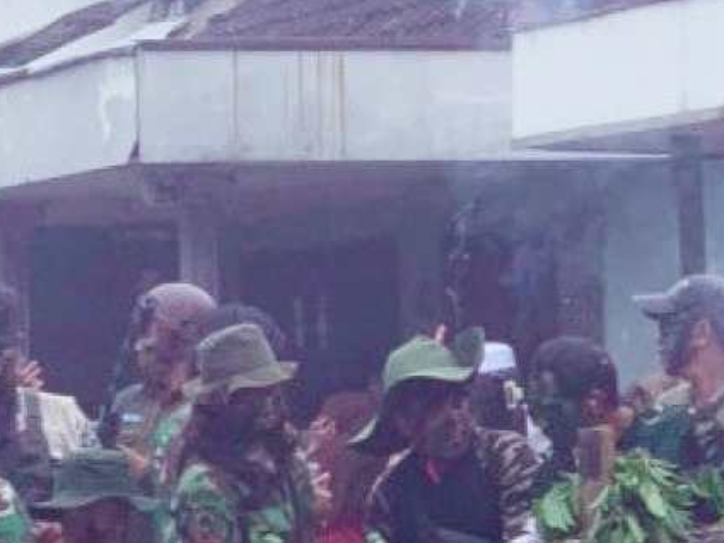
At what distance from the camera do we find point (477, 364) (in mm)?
7232

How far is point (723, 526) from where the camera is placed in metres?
5.07

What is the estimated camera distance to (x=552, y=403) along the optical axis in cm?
716

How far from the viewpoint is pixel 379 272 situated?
14512mm

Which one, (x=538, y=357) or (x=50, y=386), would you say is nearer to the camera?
(x=538, y=357)

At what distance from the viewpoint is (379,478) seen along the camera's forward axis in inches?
283

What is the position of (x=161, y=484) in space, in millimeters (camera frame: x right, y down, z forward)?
(-533, 565, 7281)

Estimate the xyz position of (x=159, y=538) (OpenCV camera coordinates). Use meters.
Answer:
(-0.51, 0.68, 6.95)

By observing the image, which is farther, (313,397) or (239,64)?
(313,397)

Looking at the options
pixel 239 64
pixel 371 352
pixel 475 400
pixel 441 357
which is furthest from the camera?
pixel 371 352

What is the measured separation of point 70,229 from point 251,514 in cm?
992

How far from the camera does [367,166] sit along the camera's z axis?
11.9 metres

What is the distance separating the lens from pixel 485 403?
931cm

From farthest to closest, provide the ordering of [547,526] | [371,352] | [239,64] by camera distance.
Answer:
[371,352] → [239,64] → [547,526]

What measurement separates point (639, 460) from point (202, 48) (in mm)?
6631

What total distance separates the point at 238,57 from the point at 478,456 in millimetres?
4689

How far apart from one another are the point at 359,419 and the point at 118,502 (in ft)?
10.4

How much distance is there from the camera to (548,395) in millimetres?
7161

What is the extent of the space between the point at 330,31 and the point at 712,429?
24.3ft

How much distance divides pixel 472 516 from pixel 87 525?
3.26 ft

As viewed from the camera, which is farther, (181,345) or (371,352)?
(371,352)

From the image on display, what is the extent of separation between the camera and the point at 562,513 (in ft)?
16.8

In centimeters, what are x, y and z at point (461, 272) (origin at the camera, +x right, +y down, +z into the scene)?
(49, 0, 1352)
